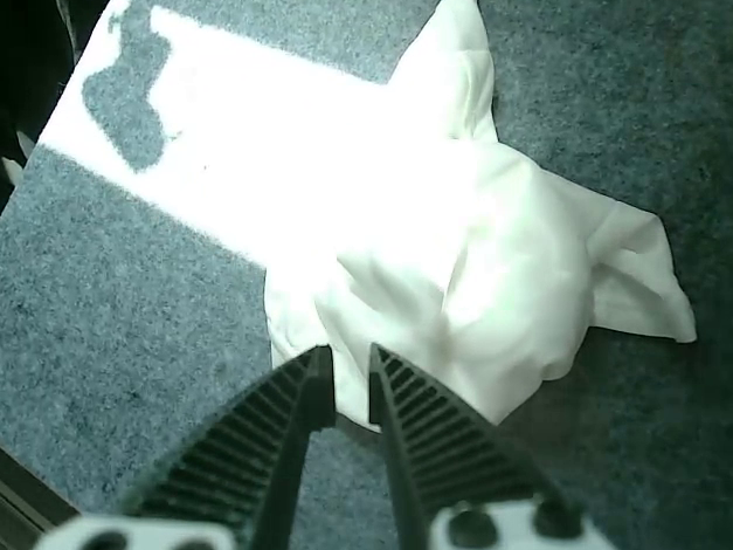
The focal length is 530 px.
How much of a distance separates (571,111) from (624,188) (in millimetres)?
49

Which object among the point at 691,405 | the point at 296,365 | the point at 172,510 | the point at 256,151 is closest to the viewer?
the point at 172,510

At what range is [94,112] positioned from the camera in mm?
359

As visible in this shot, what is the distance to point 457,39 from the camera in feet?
0.888

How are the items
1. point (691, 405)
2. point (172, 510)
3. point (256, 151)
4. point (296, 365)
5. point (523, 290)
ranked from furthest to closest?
1. point (256, 151)
2. point (691, 405)
3. point (523, 290)
4. point (296, 365)
5. point (172, 510)

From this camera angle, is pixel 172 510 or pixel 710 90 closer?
pixel 172 510

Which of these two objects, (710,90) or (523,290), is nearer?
(523,290)

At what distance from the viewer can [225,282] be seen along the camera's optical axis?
0.316 meters

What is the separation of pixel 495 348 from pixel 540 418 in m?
0.068

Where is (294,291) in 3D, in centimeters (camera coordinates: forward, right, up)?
(28.0, -3.9, -0.9)

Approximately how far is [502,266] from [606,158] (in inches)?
3.66

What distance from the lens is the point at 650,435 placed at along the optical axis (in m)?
0.247

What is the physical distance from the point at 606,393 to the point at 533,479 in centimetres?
19.1

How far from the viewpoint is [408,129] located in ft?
0.866

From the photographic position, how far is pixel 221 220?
32.2cm

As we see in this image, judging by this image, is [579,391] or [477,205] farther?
[579,391]

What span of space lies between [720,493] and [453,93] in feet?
0.733

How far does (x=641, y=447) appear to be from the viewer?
0.247 meters

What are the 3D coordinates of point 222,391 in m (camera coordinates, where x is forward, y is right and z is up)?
(0.306, -0.083, -0.067)

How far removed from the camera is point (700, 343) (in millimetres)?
247

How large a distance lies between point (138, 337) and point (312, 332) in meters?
0.124

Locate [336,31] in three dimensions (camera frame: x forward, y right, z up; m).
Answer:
(0.320, -0.018, 0.147)

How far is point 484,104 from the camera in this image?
278 millimetres
